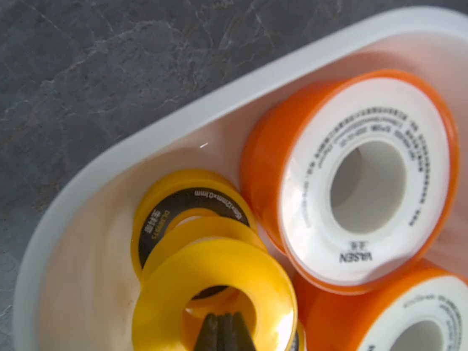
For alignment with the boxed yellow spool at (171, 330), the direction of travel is left.
